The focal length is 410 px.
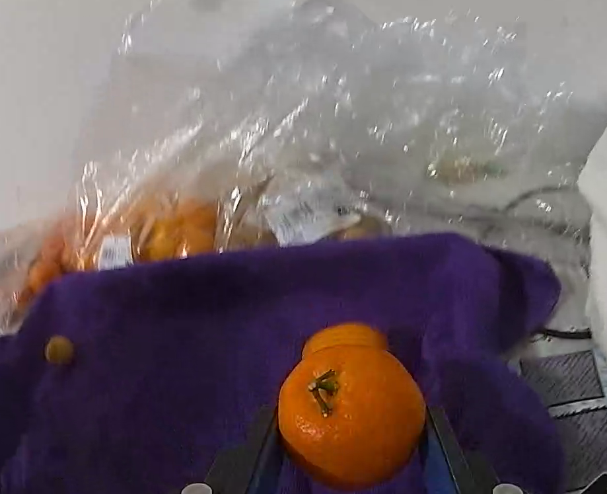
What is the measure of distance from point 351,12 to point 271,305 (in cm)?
23.1

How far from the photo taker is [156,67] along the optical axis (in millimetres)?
309

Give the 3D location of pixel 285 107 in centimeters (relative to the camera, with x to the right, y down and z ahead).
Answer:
(-1.6, -10.6, 29.6)

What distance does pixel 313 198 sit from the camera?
10.28 inches

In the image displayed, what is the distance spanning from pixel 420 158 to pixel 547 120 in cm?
9.6

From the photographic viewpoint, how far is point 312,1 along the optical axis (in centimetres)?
28.4

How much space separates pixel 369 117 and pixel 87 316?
0.256 metres

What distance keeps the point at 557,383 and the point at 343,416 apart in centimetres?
11.9

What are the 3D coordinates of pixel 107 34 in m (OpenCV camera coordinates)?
(-0.192, -0.211, 0.323)

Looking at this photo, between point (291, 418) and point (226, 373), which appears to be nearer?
point (291, 418)

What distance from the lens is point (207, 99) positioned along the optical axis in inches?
12.45

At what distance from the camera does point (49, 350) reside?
0.838ft

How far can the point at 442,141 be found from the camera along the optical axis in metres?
0.271

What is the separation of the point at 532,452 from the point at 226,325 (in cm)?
18.5

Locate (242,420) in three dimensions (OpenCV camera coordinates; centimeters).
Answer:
(-3.1, 8.3, 18.6)

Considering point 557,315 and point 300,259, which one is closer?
point 557,315

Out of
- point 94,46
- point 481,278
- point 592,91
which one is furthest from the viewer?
point 94,46

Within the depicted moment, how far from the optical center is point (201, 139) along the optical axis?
0.326 meters

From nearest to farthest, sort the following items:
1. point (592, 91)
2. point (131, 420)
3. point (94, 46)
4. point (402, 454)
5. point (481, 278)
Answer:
point (402, 454) → point (481, 278) → point (131, 420) → point (592, 91) → point (94, 46)

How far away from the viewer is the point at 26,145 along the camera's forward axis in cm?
40.8

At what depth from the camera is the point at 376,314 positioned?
208 millimetres

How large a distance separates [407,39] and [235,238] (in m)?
0.178
